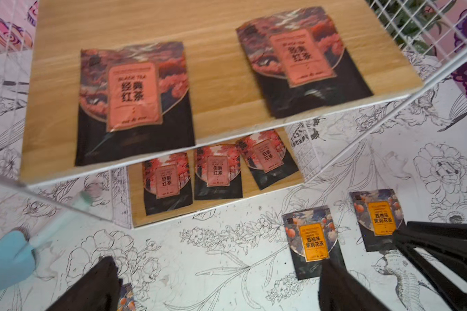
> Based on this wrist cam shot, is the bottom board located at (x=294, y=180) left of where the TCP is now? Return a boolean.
false
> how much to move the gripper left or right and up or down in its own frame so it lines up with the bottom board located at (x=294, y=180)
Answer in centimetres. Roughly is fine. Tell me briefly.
It's 13 centimetres to the right and 14 centimetres down.
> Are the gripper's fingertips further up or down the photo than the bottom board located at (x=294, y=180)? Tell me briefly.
The gripper's fingertips are further down in the photo.
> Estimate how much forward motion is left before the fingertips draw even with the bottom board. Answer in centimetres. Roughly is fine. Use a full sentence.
The bottom board lies ahead of the gripper tips, along the gripper axis, by 26 centimetres.
